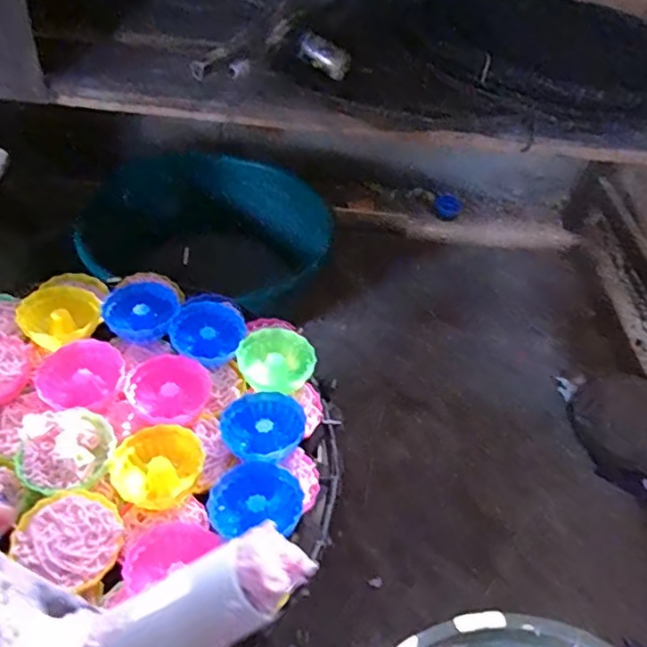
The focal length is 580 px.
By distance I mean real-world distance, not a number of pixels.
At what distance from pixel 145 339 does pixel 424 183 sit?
1020mm

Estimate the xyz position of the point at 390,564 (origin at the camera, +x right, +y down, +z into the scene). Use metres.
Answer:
(0.090, 0.322, 0.776)

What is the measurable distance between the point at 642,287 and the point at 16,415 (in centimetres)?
119.8

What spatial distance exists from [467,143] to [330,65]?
26.39 inches

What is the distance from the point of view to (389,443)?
88.2 centimetres

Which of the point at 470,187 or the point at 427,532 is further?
the point at 470,187

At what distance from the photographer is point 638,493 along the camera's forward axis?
89.4 cm

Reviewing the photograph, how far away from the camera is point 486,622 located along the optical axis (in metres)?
0.584

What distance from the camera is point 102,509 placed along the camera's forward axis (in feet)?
1.176

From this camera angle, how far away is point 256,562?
0.206 metres

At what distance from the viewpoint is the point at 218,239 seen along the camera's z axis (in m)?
1.161

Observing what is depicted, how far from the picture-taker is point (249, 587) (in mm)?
203

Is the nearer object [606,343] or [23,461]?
[23,461]

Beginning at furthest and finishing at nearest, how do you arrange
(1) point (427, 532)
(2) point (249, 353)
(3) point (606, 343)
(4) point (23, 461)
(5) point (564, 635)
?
(3) point (606, 343) > (1) point (427, 532) > (5) point (564, 635) > (2) point (249, 353) > (4) point (23, 461)

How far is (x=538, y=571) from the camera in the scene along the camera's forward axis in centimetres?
80.1

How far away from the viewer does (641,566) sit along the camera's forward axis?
0.818 m

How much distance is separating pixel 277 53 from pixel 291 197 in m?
0.501

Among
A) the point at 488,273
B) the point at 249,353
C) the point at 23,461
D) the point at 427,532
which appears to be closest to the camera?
the point at 23,461

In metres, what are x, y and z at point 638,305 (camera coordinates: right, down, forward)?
(0.649, -0.038, 1.199)

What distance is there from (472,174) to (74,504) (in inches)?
47.53

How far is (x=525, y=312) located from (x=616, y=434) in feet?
1.164

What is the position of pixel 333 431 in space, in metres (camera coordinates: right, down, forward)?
(0.008, 0.089, 0.476)

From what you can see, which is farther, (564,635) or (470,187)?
(470,187)
